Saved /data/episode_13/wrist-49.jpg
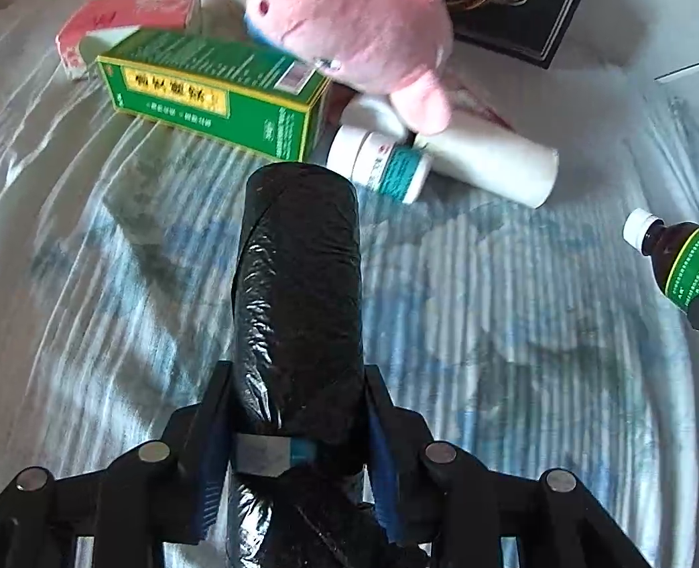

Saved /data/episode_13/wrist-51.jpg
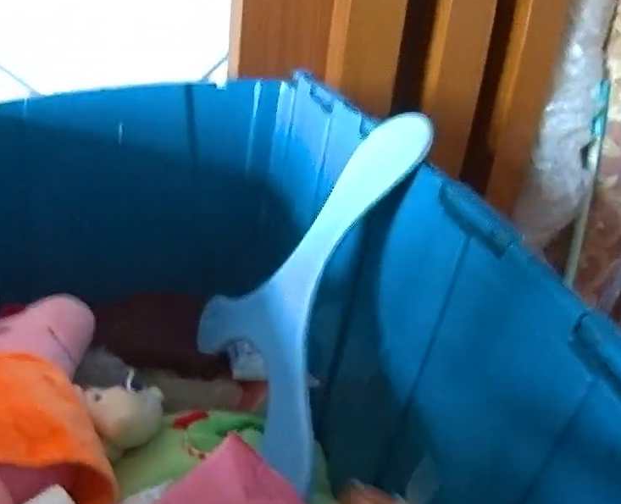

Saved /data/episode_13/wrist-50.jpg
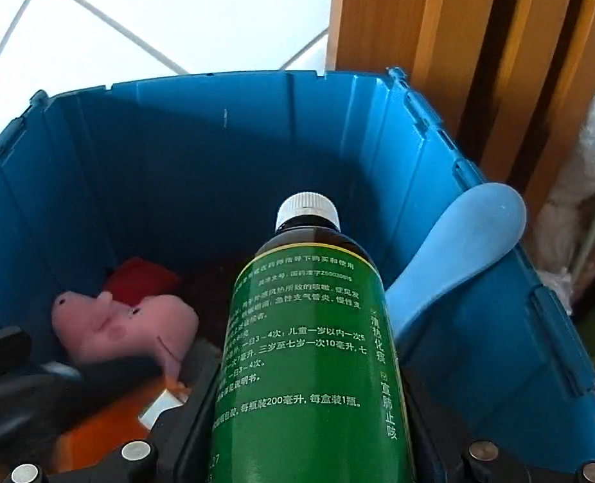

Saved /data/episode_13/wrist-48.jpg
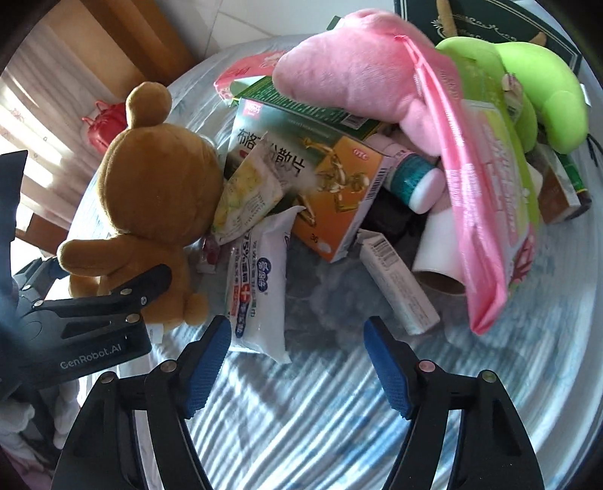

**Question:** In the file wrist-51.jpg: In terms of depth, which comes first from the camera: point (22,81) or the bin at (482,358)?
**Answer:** bin at (482,358)

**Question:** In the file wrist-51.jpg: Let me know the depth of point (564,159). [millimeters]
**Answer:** 783

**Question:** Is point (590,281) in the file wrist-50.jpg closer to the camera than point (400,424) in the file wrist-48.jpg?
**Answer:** no

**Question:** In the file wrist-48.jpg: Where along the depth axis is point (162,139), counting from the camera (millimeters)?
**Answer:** 120

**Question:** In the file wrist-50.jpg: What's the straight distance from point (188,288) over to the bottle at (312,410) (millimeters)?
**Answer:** 398

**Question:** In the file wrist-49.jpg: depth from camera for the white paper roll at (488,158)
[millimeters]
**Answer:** 270

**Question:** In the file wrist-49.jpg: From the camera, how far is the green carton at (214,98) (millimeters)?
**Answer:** 238

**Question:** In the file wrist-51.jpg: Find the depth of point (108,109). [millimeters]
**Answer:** 469

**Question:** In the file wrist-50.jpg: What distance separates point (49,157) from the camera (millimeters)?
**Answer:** 340

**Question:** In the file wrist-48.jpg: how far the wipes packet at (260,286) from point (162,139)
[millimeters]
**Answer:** 118

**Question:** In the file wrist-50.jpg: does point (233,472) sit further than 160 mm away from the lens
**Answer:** no

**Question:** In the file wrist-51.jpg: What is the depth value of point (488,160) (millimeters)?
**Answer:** 787

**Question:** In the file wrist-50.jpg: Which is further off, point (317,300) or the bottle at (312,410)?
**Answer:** point (317,300)

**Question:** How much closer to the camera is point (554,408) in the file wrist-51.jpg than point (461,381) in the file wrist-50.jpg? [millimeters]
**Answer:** 46

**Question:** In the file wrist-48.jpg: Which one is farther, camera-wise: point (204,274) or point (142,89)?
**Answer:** point (204,274)

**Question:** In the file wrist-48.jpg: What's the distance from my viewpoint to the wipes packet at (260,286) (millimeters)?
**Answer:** 142

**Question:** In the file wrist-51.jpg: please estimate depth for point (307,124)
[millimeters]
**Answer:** 460

